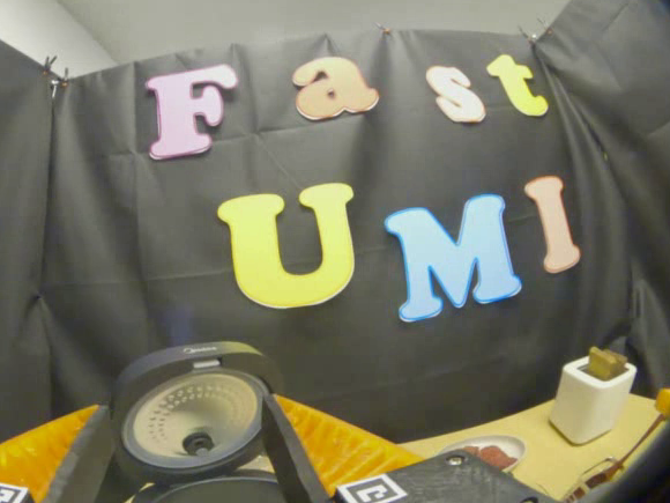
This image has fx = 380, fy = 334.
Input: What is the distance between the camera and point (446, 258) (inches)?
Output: 40.3 inches
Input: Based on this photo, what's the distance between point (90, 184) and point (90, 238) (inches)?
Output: 8.7 inches
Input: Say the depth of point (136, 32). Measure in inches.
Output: 102.9 inches
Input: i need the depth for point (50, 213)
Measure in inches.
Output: 35.2 inches
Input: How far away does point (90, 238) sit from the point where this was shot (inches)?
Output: 35.6 inches
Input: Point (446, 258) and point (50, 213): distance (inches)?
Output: 48.0 inches
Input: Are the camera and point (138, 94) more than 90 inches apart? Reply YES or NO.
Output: NO
